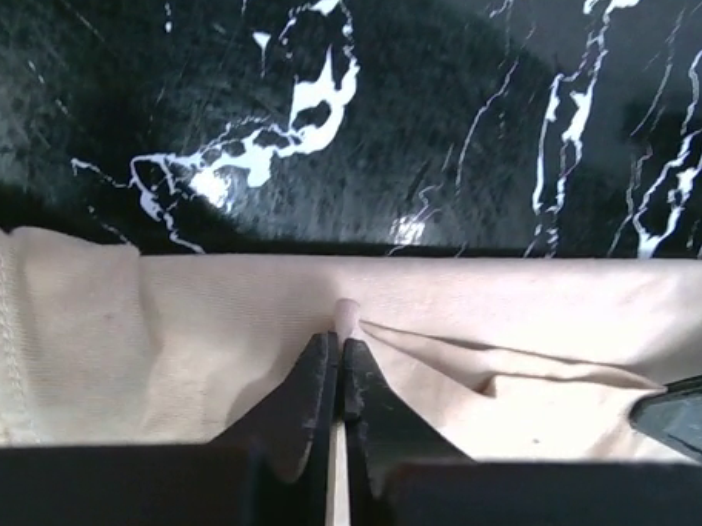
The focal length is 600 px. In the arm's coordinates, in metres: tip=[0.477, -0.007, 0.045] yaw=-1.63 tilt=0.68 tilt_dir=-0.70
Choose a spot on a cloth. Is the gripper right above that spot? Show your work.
Cloth: pixel (28, 334)
Where the gripper would land: (310, 324)
Error right in the picture ≈ -0.069 m
Error up in the picture ≈ 0.012 m
Picture right, in the arm's axes = (cos(yaw), sin(yaw)) = (cos(-1.63), sin(-1.63)) = (-0.059, -0.998)
Picture up, in the arm's axes = (-sin(yaw), cos(yaw)) = (0.998, -0.059)
Move = error right × picture right + error up × picture up = -0.069 × (-0.059, -0.998) + 0.012 × (0.998, -0.059) = (0.016, 0.068) m
New position = tip + move = (0.477, -0.007) + (0.016, 0.068) = (0.493, 0.061) m
Distance to move = √(0.016² + 0.068²) = 0.070 m
Lined up (within 0.02 m)? 0.070 ≥ 0.02, so no
